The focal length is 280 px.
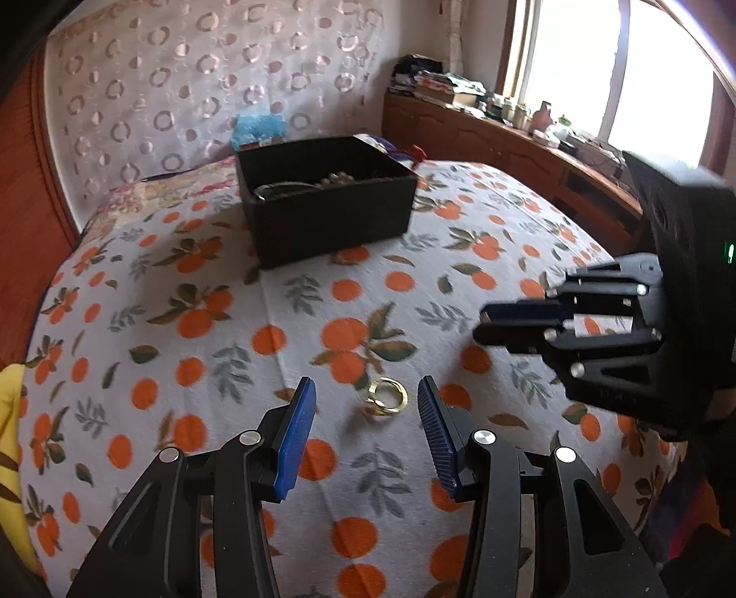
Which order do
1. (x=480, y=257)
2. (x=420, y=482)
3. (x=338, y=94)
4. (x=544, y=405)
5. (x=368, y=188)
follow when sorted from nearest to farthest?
(x=420, y=482) → (x=544, y=405) → (x=368, y=188) → (x=480, y=257) → (x=338, y=94)

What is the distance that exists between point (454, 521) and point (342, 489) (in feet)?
0.186

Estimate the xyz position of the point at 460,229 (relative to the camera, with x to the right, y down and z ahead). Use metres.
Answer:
(0.092, -0.083, 0.260)

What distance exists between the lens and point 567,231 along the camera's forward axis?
0.306 m

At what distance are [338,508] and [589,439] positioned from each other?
160 millimetres

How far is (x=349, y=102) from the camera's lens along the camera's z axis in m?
1.660

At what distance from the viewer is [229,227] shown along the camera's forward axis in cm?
23.1

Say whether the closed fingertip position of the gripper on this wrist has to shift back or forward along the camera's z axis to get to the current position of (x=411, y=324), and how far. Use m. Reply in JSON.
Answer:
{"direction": "forward", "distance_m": 0.047}

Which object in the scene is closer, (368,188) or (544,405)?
(544,405)

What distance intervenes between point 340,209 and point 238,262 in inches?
3.45

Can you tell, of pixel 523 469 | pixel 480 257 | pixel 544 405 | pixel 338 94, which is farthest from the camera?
pixel 338 94

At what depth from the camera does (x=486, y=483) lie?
0.060 m

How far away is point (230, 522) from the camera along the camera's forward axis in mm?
45

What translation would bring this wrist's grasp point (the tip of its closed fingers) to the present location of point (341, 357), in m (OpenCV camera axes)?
(-0.015, -0.010, 0.028)

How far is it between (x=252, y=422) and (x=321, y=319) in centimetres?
7.5

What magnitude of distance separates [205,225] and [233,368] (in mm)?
166

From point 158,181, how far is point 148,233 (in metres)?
1.125

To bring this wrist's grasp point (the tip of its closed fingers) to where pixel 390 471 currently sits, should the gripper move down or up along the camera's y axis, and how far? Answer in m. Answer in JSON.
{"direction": "down", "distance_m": 0.040}

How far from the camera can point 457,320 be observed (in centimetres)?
18.3

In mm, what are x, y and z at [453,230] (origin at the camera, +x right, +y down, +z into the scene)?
(83, -79, 256)

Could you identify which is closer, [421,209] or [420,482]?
[420,482]

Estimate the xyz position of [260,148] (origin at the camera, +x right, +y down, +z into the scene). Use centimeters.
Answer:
(-10.5, -16.1, 22.9)

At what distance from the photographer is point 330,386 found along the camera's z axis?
0.146m

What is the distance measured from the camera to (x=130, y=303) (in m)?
0.164

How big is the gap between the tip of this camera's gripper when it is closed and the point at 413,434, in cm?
3.5

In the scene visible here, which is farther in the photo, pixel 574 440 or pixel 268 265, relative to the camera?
pixel 268 265

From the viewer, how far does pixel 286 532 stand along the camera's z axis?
94mm
